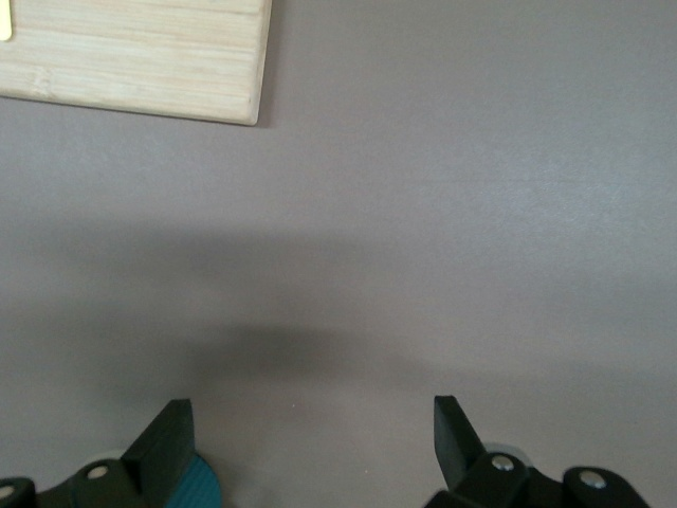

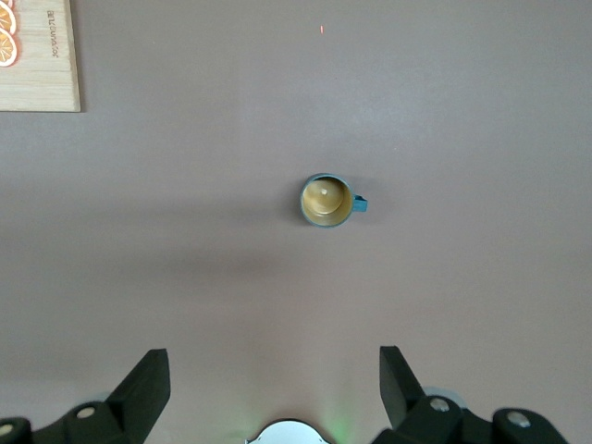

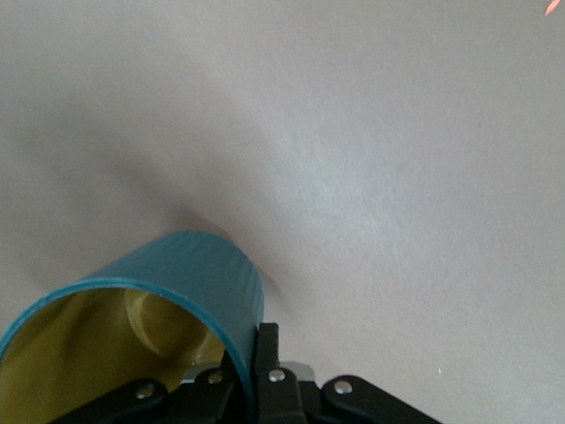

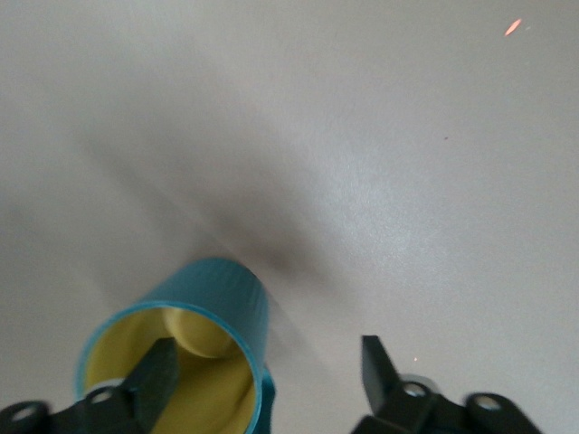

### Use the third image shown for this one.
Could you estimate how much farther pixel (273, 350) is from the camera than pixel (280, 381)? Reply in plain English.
My estimate is 23 mm.

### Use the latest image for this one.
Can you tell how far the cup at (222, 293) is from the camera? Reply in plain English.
It's about 182 mm away.

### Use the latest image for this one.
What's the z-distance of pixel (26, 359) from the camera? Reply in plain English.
About 250 mm from the camera.

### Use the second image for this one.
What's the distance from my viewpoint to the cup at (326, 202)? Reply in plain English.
It's roughly 636 mm from the lens.

